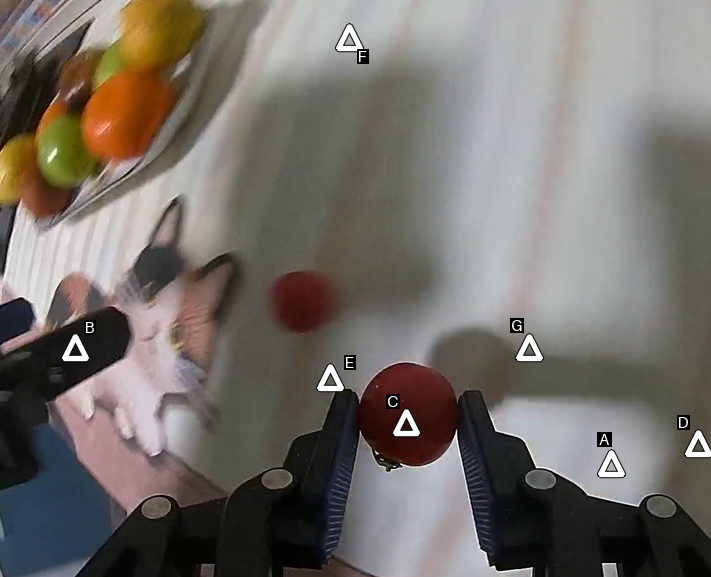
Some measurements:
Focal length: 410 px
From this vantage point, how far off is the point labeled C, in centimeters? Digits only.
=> 11.0
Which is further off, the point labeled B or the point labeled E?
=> point labeled E
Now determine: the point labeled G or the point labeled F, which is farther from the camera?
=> point labeled F
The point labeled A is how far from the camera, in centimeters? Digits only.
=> 11.8
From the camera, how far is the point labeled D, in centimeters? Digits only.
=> 10.3
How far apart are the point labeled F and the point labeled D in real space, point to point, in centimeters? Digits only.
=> 25.2
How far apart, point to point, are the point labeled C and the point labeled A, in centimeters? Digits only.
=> 8.3
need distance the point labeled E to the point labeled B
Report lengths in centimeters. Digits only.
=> 10.5
